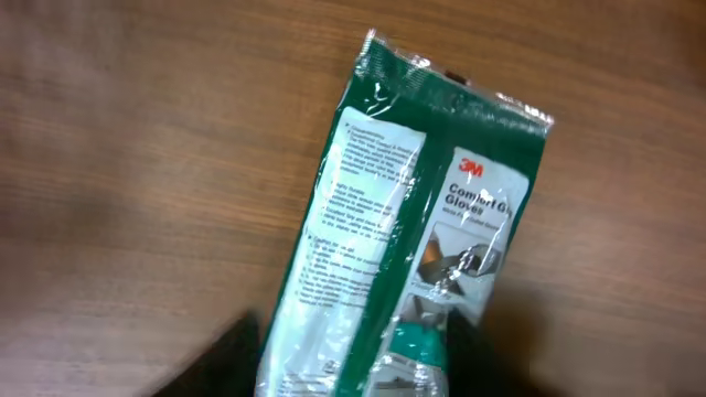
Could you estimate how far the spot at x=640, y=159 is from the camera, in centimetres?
Roughly 25.5 cm from the viewpoint.
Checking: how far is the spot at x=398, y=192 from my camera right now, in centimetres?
Its depth is about 21.1 cm.
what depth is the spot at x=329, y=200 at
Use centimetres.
About 20.4 cm.
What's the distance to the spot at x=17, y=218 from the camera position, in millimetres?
Estimated at 192 mm.
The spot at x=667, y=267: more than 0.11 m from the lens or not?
yes
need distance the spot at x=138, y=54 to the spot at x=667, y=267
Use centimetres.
Approximately 38.4 cm.
